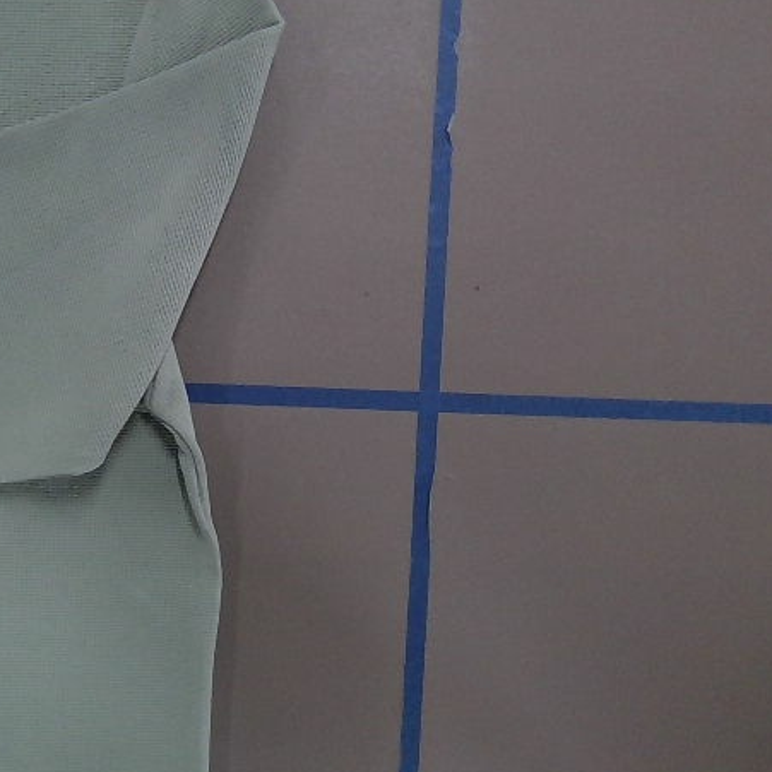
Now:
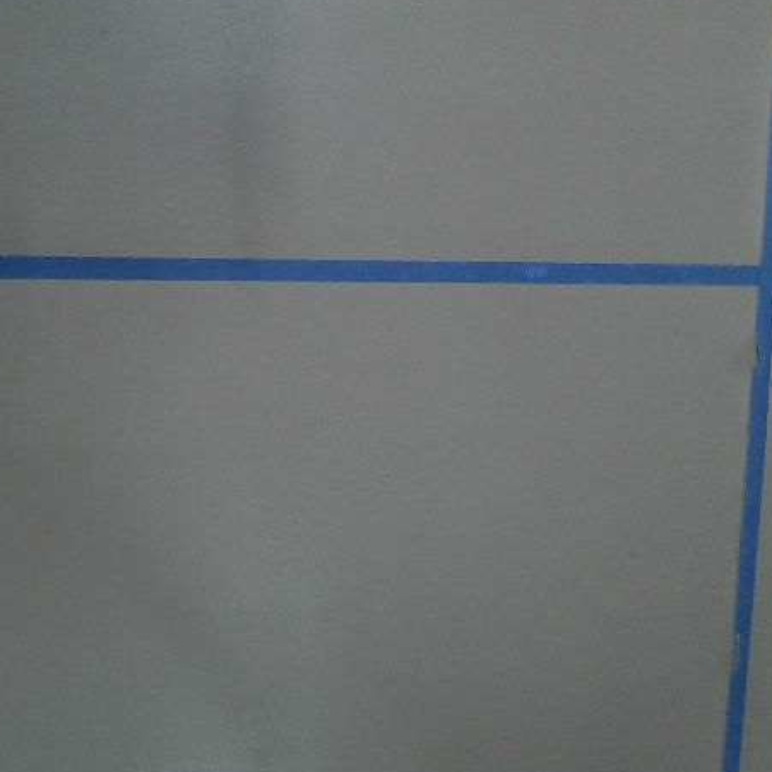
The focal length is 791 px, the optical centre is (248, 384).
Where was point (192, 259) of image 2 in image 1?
[664, 401]
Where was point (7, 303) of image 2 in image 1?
[502, 436]
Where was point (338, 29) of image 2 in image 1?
out of view
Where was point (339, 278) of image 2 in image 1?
out of view
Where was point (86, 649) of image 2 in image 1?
[549, 749]
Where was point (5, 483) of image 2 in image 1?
[490, 594]
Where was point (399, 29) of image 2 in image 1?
out of view
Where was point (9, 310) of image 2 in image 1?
[503, 442]
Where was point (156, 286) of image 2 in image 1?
[631, 424]
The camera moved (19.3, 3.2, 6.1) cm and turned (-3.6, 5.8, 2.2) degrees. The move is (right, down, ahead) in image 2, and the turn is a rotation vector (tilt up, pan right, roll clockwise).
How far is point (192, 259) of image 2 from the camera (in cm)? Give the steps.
In image 1: (664, 401)
Lens distortion: small
Without the rotation = (664, 401) rotated by (3.6, -5.8, -2.2) degrees = (566, 338)
Shift in x = 566 - 192 = 374 px
Pixels from centre = 566 - 248 = 318 px
Depth = (focal length * move right - pixels from centre * move ahead) / shift = (791 * 19.3 - 318 * 6.1) / 374 = (15266.3 - 1939.8) / 374 = 13326.5 / 374 = 35.6 cm
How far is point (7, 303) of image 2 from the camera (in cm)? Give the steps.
In image 1: (502, 436)
Lens distortion: small
Without the rotation = (502, 436) rotated by (3.6, -5.8, -2.2) degrees = (417, 377)
Shift in x = 417 - 7 = 410 px
Pixels from centre = 417 - 248 = 169 px
Depth = (focal length * move right - pixels from centre * move ahead) / shift = (791 * 19.3 - 169 * 6.1) / 410 = (15266.3 - 1030.9) / 410 = 14235.4 / 410 = 34.7 cm
